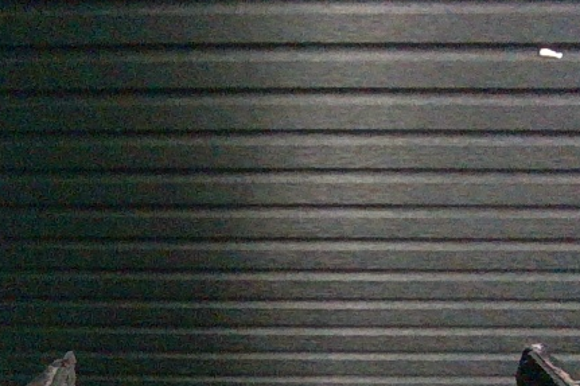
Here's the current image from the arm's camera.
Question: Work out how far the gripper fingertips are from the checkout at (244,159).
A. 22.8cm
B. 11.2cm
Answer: A

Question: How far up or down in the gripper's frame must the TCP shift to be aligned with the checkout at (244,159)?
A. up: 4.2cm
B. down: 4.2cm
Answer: B

